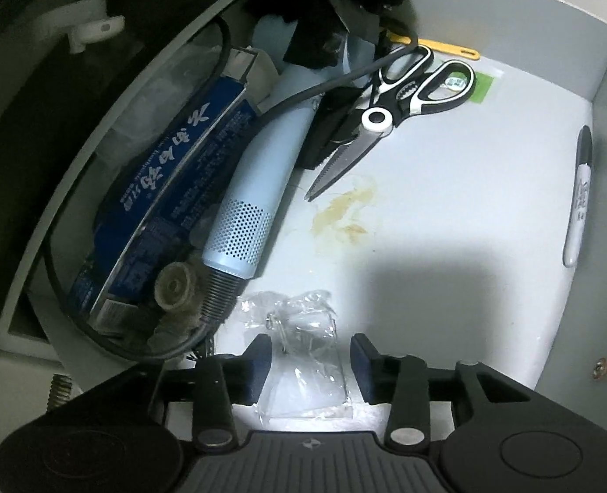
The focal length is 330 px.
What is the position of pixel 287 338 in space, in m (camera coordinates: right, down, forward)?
(-0.010, 0.058, 0.201)

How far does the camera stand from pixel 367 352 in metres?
0.110

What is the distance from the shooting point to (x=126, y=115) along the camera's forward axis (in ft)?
0.593

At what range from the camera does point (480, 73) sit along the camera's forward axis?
0.235 m

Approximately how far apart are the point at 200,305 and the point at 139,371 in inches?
5.28

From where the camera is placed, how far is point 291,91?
219 millimetres

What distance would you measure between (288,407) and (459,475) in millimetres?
160

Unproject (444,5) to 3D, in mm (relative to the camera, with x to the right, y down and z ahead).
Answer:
(124, -221, 215)

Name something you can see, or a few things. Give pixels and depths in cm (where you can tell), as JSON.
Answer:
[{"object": "blue box", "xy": [172, 196], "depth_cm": 21.1}, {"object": "clear plastic bag", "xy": [304, 354]}]

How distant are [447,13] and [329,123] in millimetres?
164

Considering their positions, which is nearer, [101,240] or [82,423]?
[82,423]

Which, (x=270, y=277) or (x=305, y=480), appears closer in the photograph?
(x=305, y=480)

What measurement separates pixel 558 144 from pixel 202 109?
10.92 inches

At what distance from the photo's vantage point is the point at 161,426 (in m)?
0.059

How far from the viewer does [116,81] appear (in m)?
0.135

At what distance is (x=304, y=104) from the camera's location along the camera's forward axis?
22.2 centimetres

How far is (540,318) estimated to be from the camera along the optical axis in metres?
0.164

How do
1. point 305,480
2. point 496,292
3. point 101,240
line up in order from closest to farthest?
point 305,480
point 496,292
point 101,240
